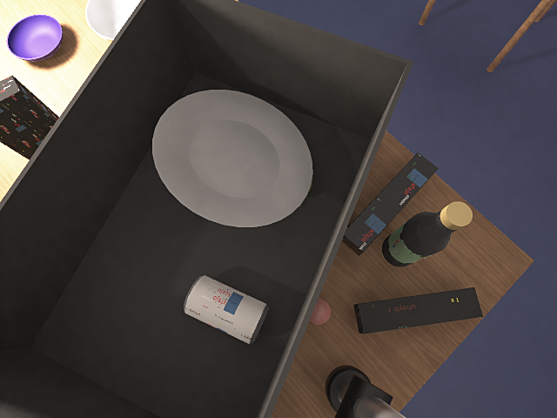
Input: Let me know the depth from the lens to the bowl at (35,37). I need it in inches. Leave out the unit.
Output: 30.8
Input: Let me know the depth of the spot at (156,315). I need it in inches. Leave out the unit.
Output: 24.0
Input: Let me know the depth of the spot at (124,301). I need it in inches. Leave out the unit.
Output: 24.3
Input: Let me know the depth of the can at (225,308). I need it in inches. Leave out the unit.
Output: 21.5
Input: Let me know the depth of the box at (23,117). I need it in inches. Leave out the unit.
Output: 22.9
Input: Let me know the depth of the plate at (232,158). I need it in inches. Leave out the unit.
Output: 23.4
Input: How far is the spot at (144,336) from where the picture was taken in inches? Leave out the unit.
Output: 23.6
